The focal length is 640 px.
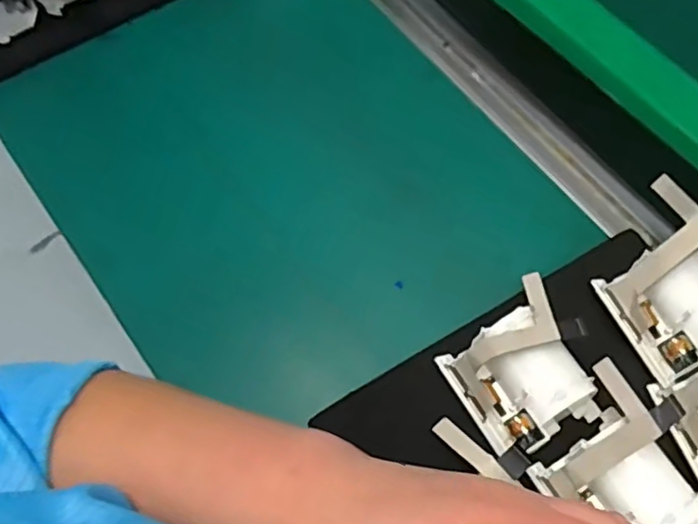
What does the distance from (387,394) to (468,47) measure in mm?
311

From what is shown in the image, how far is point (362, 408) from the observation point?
38.1 centimetres

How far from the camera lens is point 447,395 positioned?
1.199ft

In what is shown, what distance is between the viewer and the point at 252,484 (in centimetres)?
24.5

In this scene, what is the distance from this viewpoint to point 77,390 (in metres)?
0.300

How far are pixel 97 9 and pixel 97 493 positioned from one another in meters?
0.466

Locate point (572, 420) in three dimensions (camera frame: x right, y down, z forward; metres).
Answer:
(0.136, 0.096, 0.361)

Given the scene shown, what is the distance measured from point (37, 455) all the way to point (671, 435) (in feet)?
1.047

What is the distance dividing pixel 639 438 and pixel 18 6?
0.553 meters

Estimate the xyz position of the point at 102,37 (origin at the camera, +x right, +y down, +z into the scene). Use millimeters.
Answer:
(-191, -174, 581)

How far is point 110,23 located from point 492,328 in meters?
0.425

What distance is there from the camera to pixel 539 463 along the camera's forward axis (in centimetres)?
34.5

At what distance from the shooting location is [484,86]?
1.690ft

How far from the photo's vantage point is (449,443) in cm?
33.6

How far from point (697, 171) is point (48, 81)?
472 mm

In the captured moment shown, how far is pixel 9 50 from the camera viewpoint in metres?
0.577

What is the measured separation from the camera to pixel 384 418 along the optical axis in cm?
36.9

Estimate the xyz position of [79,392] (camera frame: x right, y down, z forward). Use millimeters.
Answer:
(-118, 61, 300)
